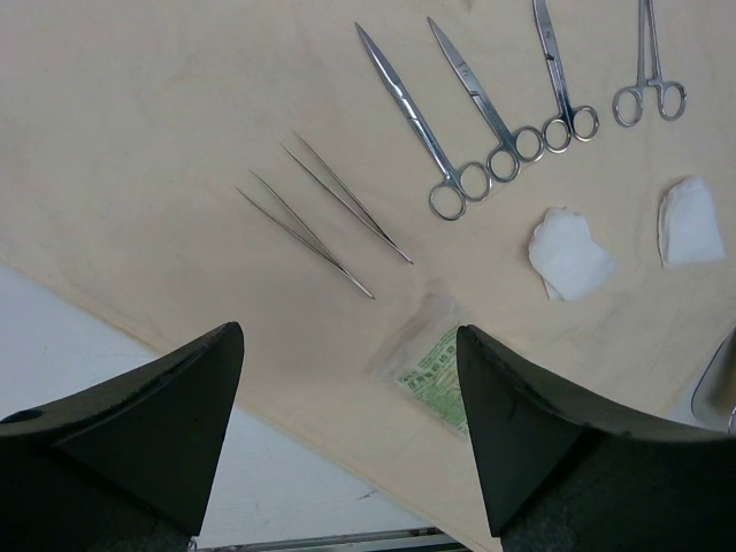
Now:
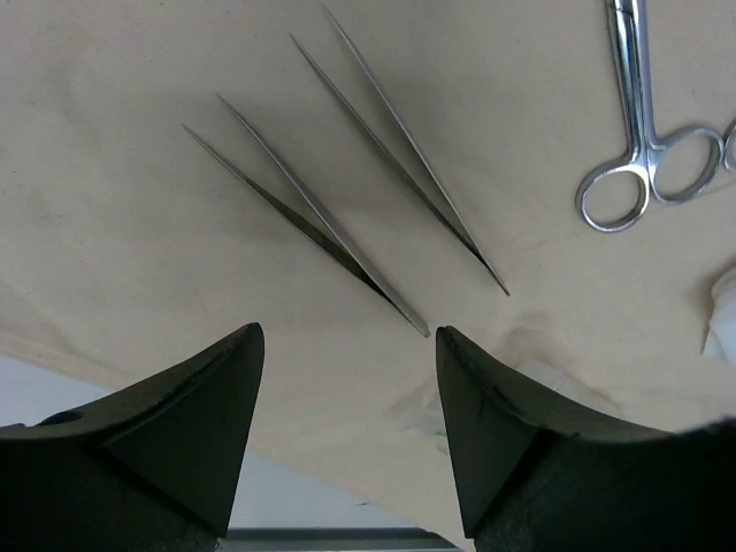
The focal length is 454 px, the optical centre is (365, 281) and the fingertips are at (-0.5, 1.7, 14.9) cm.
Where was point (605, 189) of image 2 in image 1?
[443, 198]
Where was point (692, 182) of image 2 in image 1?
[485, 189]
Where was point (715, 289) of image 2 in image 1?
[529, 250]
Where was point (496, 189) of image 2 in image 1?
[387, 204]
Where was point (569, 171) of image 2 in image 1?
[421, 192]
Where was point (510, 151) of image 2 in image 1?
[388, 184]
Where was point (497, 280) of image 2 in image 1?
[407, 259]
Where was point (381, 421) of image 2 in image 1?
[361, 385]
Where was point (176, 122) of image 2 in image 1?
[230, 184]
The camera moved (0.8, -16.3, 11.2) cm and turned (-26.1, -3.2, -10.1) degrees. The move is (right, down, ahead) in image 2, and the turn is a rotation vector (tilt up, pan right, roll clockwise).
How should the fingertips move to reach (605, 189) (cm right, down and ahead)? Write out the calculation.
Match in image 1: (443, 198)
Lens distortion: small
With the camera's turn undone = (443, 198) rotated by (26.1, 3.2, 10.1) degrees = (527, -33)
Disparity in y = -33 − 189 = -222 px
Pixels from centre = -33 − 281 = -314 px
Depth = (focal length × move down − pixels from centre × move ahead) ÷ disparity = (454 × (-16.3) − (-314) × 11.2) ÷ (-222) = (-7400.2 − (-3516.8)) ÷ (-222) = -3883.4 ÷ (-222) = 17.5 cm
Right of the camera ≈ 9.4 cm
Down from the camera ≈ -3.6 cm
From the fingertips = (right, down, depth) − fingertips = (9.4, -3.6, 17.5) − (-0.5, 1.7, 14.9) = (9.9, -5.3, 2.6) cm
Would closing now pinch that exact spot? no
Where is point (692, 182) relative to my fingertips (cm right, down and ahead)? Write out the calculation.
Match in image 1: (485, 189)
Lens distortion: small
With the camera's turn undone = (485, 189) rotated by (26.1, 3.2, 10.1) degrees = (582, -37)
Disparity in y = -37 − 182 = -219 px
Pixels from centre = -37 − 281 = -318 px
Depth = (focal length × move down − pixels from centre × move ahead) ÷ disparity = (454 × (-16.3) − (-318) × 11.2) ÷ (-219) = (-7400.2 − (-3561.6)) ÷ (-219) = -3838.6 ÷ (-219) = 17.5 cm
Right of the camera ≈ 12.8 cm
Down from the camera ≈ -3.9 cm
From the fingertips = (right, down, depth) − fingertips = (12.8, -3.9, 17.5) − (-0.5, 1.7, 14.9) = (13.3, -5.6, 2.6) cm
Would closing now pinch that exact spot? no
